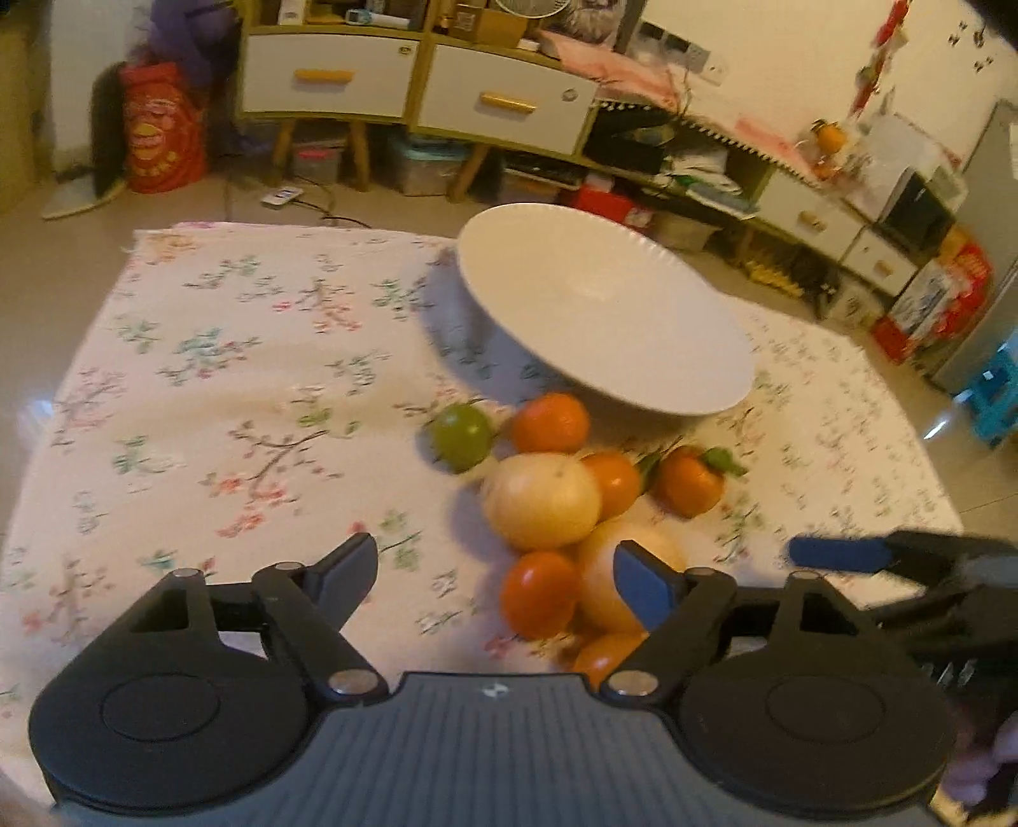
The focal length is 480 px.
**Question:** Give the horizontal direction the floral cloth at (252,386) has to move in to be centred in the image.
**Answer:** Right

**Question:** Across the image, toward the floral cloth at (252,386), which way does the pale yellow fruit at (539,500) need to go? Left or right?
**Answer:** Left

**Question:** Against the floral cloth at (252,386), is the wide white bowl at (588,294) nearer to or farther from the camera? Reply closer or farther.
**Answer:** Farther

